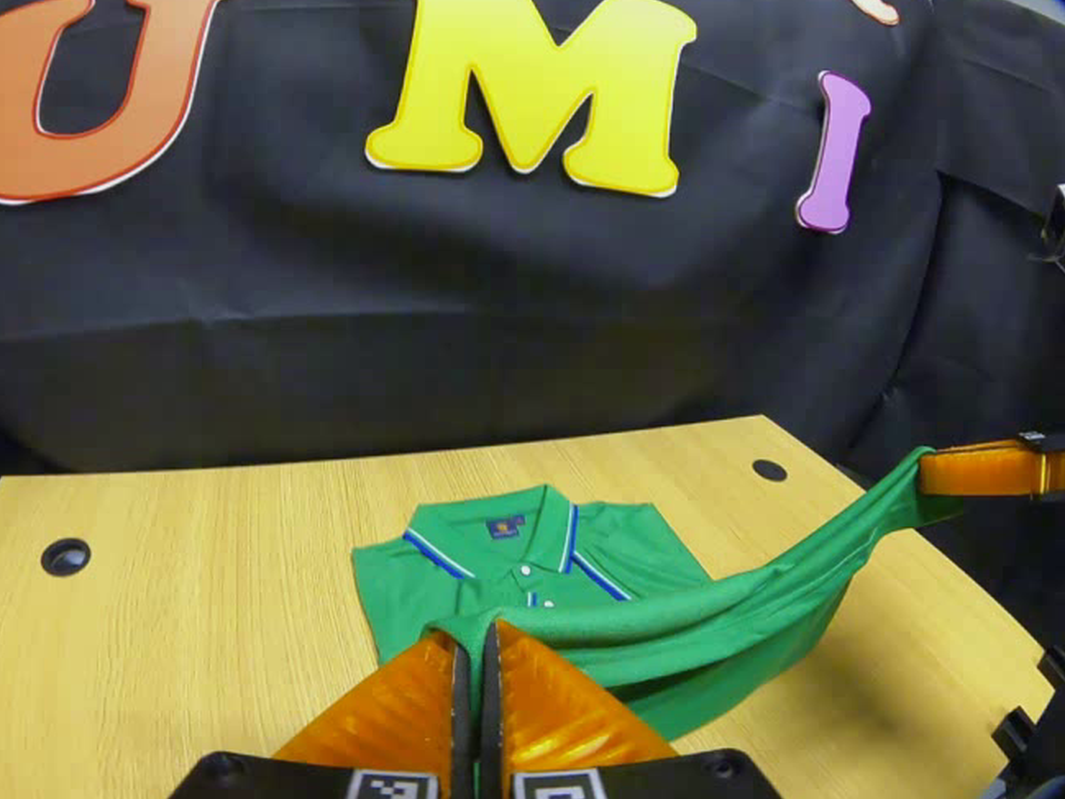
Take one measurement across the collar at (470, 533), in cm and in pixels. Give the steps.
Actual size: about 15.6 cm
Endpoints: (404, 537), (576, 527)
Size in the image = sqrt((576 - 404)^2 + (537 - 527)^2) = 172 px
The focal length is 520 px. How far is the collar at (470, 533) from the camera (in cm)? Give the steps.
Depth = focal length * actual size / size in the image = 520 * 15.6 / 172 = 47.2 cm
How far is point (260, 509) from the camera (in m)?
0.457
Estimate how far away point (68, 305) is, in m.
0.367
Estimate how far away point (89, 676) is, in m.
0.244
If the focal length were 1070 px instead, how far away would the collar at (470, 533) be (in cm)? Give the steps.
Depth = focal length * actual size / size in the image = 1070 * 15.6 / 172 = 97.0 cm
